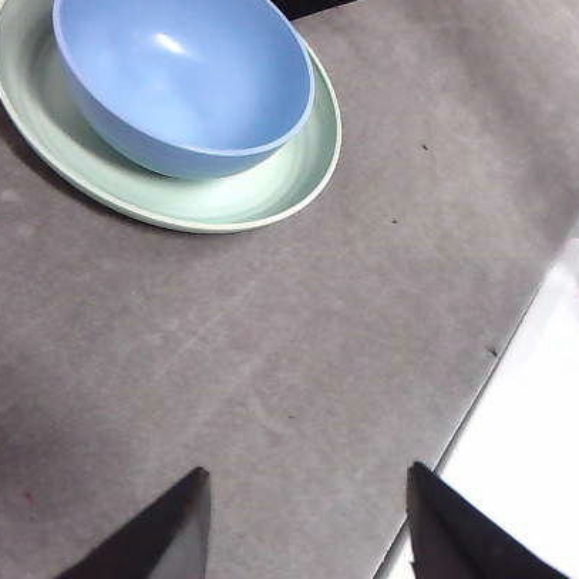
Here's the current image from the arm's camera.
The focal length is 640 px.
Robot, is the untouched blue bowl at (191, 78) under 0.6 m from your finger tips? Yep
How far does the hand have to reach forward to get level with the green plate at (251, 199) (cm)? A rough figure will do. 28 cm
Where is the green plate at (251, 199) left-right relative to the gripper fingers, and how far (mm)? 36 mm to the left
